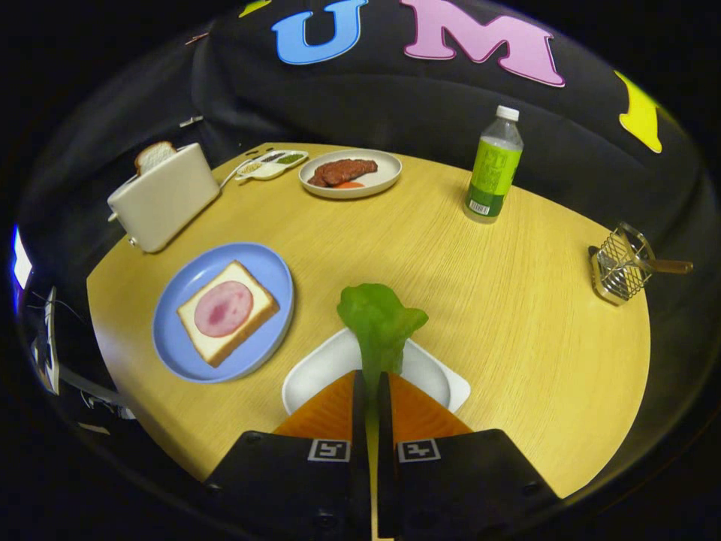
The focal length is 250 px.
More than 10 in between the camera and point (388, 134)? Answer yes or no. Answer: Yes.
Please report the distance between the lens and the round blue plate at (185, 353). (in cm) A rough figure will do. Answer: The depth is 22 cm.
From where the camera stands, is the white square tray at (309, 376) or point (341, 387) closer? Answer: Closer: point (341, 387)
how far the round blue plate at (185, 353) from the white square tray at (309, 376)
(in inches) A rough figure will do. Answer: My estimate is 6 in.
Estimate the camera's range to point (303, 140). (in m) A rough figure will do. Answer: The camera is 0.70 m from point (303, 140).
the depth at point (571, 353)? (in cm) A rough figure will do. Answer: About 18 cm.
